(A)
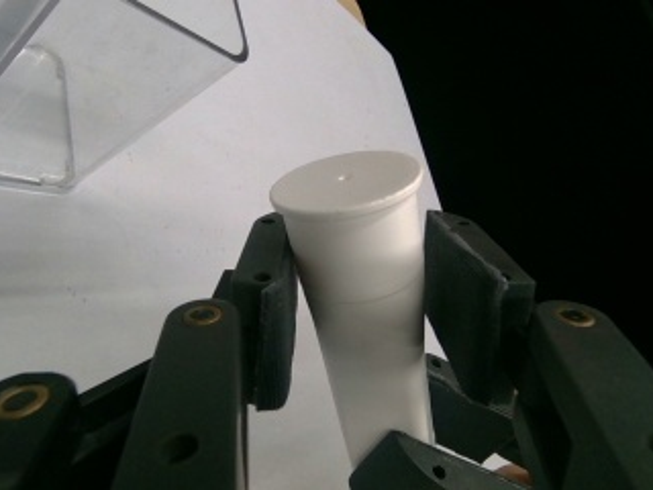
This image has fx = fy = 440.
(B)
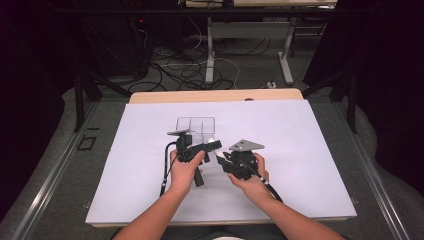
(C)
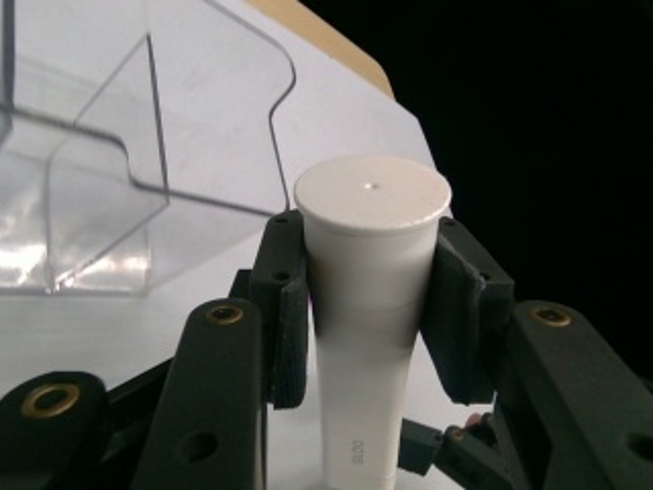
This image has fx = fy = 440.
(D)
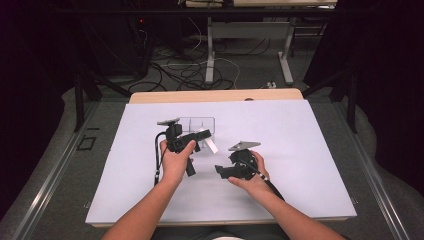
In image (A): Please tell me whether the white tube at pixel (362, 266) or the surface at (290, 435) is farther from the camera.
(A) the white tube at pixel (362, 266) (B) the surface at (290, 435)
B
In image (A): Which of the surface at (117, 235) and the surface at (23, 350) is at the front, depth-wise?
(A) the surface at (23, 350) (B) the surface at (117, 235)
A
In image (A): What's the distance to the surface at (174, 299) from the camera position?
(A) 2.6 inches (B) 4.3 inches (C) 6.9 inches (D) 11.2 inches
C
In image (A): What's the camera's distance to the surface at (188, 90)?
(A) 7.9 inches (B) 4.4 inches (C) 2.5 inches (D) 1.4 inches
B
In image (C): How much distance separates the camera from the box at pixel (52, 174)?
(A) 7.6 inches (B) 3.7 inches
B
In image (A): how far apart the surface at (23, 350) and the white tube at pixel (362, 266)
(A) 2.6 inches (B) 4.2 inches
B
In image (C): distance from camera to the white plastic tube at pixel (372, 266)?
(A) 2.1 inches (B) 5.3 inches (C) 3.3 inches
C
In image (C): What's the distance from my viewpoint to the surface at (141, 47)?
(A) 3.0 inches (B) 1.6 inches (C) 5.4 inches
C
